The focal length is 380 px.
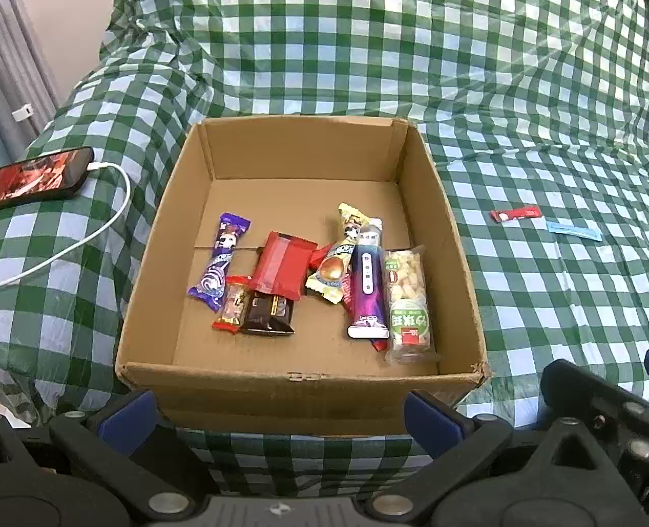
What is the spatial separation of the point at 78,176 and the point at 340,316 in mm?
305

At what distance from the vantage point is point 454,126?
651 mm

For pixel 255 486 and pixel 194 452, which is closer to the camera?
pixel 194 452

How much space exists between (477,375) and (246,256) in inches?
11.08

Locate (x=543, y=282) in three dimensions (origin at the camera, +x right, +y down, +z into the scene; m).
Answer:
(0.292, 0.018, 0.446)

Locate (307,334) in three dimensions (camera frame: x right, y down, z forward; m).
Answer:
(-0.017, 0.070, 0.367)

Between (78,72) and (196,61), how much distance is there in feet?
1.604

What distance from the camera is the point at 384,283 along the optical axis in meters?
0.378

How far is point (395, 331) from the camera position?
1.117ft

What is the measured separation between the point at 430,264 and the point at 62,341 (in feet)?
1.168

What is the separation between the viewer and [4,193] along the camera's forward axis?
29.9 cm

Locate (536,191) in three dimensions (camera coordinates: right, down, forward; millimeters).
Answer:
(356, -126, 561)

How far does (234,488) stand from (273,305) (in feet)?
0.823

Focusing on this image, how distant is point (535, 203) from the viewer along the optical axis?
0.546 meters

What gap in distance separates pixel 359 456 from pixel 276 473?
100 millimetres

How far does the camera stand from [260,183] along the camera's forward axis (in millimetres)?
504

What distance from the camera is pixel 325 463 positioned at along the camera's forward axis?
0.347 meters

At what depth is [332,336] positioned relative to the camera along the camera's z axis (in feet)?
1.205

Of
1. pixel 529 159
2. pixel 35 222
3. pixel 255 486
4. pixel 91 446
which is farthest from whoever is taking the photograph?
pixel 529 159

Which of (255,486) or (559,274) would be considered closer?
(255,486)

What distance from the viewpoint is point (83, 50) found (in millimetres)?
733

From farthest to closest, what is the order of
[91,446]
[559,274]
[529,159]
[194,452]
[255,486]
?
[529,159]
[559,274]
[255,486]
[194,452]
[91,446]

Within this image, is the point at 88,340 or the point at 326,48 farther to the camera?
the point at 326,48
